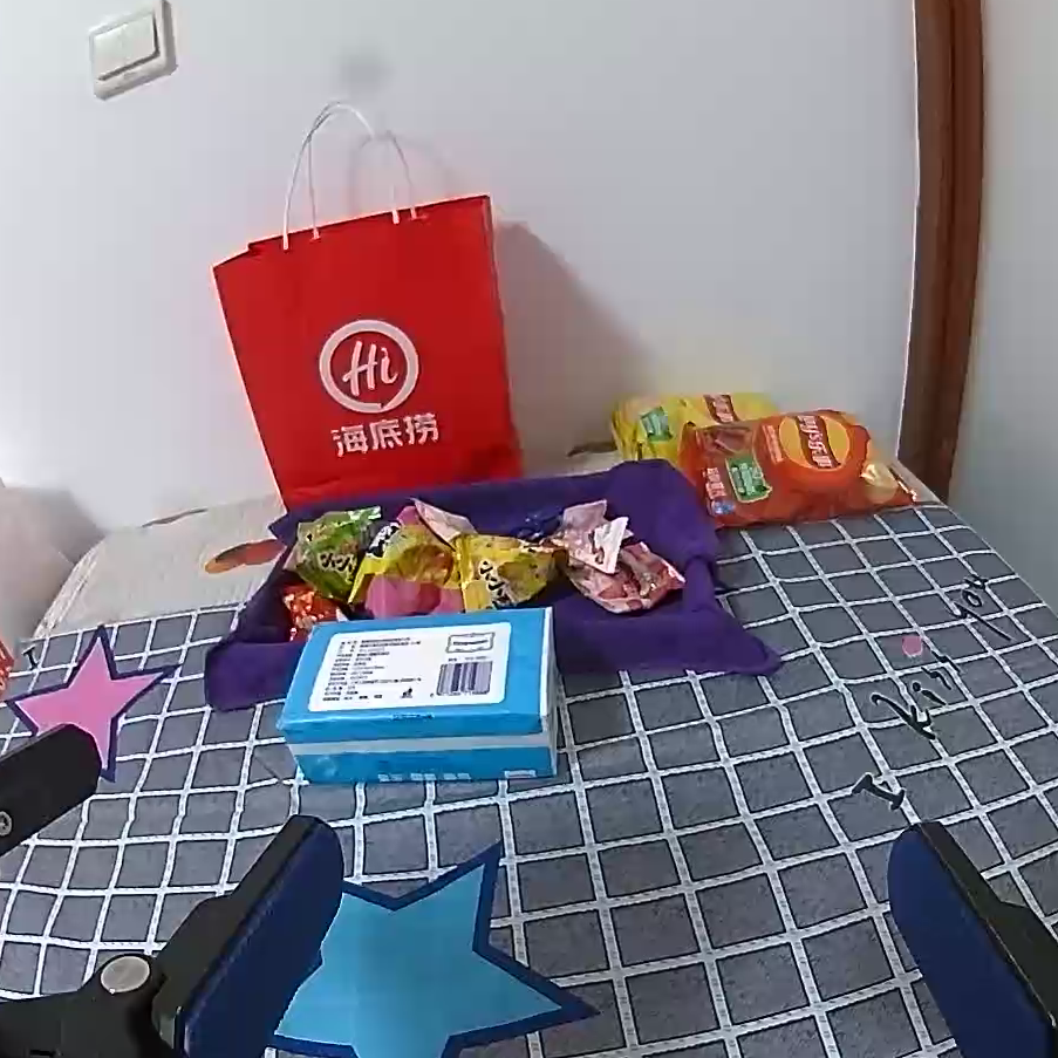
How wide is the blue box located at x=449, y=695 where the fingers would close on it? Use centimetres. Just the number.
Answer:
9.7
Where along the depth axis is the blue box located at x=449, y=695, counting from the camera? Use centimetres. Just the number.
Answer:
38.3
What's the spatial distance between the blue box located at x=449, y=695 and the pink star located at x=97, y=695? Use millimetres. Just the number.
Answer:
350
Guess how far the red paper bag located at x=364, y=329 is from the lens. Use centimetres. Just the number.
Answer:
52.7
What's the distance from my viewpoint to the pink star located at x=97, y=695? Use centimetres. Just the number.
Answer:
47.9
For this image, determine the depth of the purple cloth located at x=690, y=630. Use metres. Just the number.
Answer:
0.459
